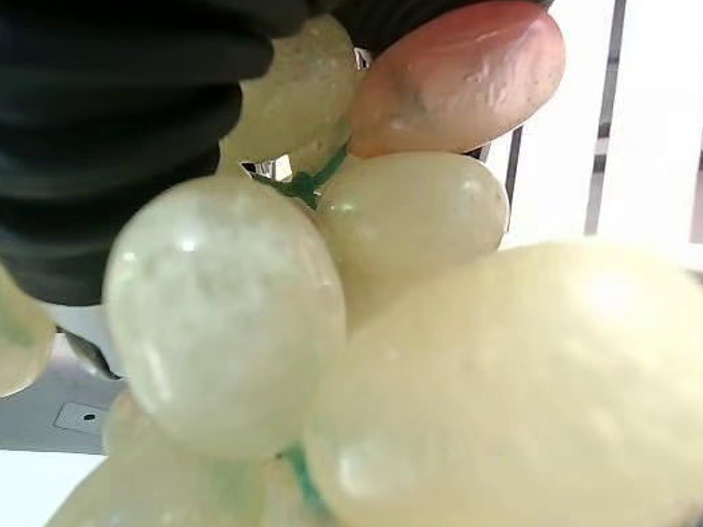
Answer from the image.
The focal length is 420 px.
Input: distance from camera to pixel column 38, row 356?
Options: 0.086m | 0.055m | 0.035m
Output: 0.086m
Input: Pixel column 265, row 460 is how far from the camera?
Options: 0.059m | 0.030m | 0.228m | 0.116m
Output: 0.059m
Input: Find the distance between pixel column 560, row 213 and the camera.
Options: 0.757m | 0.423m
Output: 0.423m
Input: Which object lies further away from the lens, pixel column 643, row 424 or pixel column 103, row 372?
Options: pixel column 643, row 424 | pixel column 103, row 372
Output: pixel column 103, row 372
